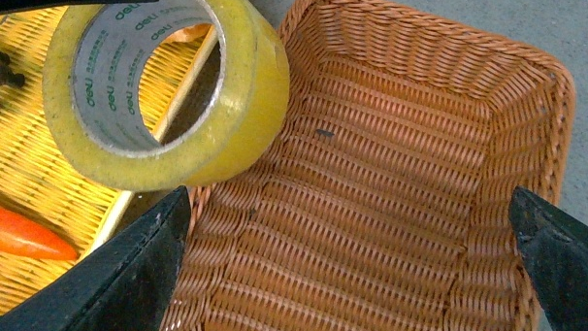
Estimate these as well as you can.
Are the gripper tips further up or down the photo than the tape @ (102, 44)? down
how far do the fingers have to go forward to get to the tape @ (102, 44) 11.0 centimetres
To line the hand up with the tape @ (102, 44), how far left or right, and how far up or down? 11.5 centimetres to the left, 0.0 centimetres up
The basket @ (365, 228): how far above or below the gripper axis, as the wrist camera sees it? 16.9 centimetres down
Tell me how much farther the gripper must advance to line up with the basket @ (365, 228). 14.6 centimetres
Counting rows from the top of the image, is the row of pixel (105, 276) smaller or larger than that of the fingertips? larger
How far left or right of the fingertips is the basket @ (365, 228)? 3.5 centimetres to the right
